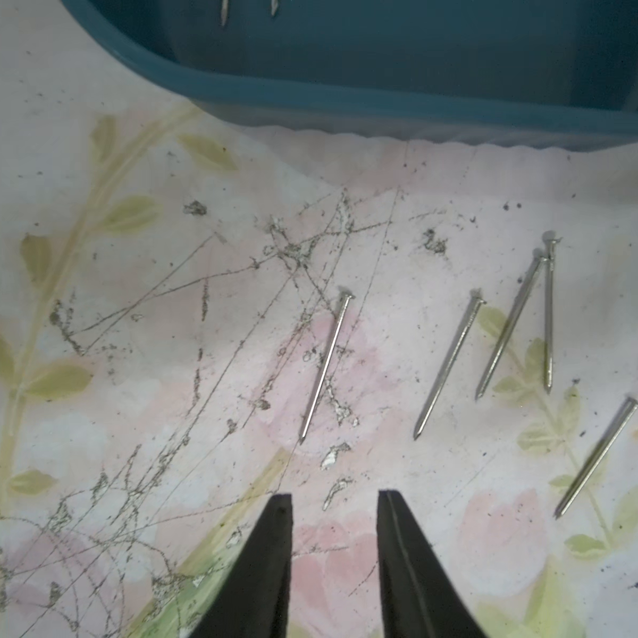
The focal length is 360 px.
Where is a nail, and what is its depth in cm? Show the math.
Pixel: (630, 404)
Edges: (555, 509), (636, 400)
Apparent size = √((636 − 555)² + (509 − 400)²) = 136 px
Physical size ≈ 7.1 cm
Depth = focal length × physical size / apparent size = 360 × 7.1 / 136 = 18.8 cm
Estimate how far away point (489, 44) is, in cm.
16.1
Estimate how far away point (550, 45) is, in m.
0.16
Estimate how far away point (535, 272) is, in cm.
17.5
